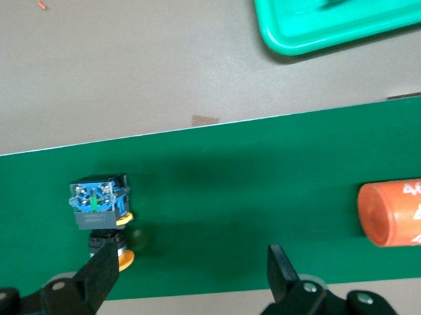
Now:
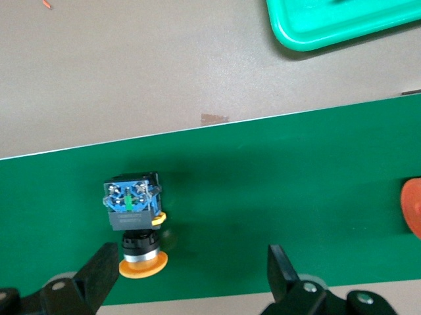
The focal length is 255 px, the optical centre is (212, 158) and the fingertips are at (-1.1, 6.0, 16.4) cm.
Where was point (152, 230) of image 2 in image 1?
[117, 229]
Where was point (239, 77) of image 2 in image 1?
[229, 80]
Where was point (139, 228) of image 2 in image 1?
[104, 227]
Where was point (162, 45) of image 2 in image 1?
[154, 47]
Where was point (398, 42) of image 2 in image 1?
[384, 48]
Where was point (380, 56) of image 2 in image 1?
[367, 61]
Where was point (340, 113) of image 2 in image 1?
[328, 115]
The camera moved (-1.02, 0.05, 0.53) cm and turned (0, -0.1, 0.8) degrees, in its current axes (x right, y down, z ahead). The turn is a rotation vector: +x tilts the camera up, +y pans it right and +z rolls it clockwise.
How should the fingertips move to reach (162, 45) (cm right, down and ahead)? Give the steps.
Match in image 1: (154, 47)
Lens distortion: small
With the camera's turn undone = (154, 47) rotated by (0, 0.1, -0.8) degrees = (153, 48)
Shift in x = 153 - 162 = -9 px, too small to triangulate
Depth ~ 26.1 cm
Right of the camera = (x - centre x) * depth / focal length = (162 - 212) * 26.1 / 255 = -5.1 cm
Down from the camera = (y - centre y) * depth / focal length = (45 - 158) * 26.1 / 255 = -11.6 cm
From the fingertips = (right, down, depth) - fingertips = (-5.1, -11.6, 26.1) - (-1.1, 6.0, 16.4) = (-4.0, -17.6, 9.7) cm
Is that point where the fingertips would close? no
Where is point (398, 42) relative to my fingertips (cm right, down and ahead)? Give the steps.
Match in image 1: (384, 48)
Lens distortion: small
With the camera's turn undone = (384, 48) rotated by (0, 0.1, -0.8) degrees = (383, 45)
Shift in x = 383 - 398 = -15 px
Pixels from centre = 383 - 212 = 171 px
Depth = (focal length * move right - pixels from centre * move ahead) / shift = (255 * (-1.02) - 171 * 0.53) / (-15) = (-260.1 - 90.63) / (-15) = -350.73 / (-15) = 23.4 cm
Right of the camera ~ 17.3 cm
Down from the camera ~ -10.8 cm
From the fingertips = (right, down, depth) - fingertips = (17.3, -10.8, 23.4) - (-1.1, 6.0, 16.4) = (18.4, -16.8, 7.0) cm
Is that point where the fingertips would close? no
